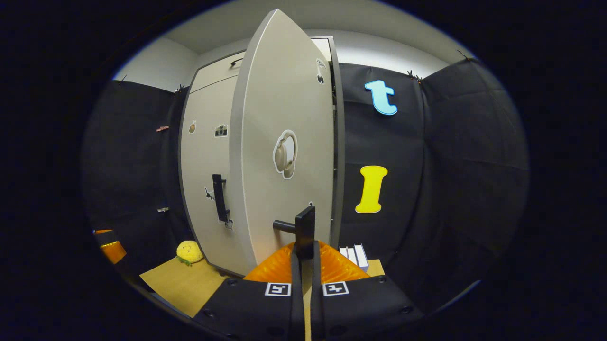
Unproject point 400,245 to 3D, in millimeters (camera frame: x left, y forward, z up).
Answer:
(-542, 638, -456)

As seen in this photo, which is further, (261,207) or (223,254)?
(223,254)

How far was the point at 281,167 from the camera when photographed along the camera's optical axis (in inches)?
5.23

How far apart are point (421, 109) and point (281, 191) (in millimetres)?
839

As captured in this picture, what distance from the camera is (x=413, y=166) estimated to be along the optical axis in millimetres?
581

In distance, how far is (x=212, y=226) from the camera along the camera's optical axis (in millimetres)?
277

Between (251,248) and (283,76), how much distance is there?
17.9 cm

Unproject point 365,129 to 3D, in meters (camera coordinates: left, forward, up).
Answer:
(-0.256, 0.572, 0.213)

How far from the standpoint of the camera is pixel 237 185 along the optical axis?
9.7cm

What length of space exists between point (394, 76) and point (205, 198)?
95.1cm

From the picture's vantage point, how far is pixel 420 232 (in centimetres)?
59.1

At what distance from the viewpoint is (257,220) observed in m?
0.106

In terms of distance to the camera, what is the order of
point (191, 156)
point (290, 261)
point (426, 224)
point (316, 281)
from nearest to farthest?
point (316, 281)
point (290, 261)
point (191, 156)
point (426, 224)

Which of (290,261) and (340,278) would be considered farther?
(290,261)

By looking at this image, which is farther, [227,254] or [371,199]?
[371,199]

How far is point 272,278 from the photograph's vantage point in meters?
0.072

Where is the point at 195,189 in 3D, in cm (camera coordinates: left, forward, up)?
(23.9, 27.1, -3.9)

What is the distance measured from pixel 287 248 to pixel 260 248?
0.076 ft

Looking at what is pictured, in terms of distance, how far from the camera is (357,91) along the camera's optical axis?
54.8 centimetres

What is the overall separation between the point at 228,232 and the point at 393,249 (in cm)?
82.8

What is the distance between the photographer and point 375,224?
24.61 inches

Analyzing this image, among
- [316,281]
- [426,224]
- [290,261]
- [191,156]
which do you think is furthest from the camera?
[426,224]

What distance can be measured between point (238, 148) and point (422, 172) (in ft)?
2.584
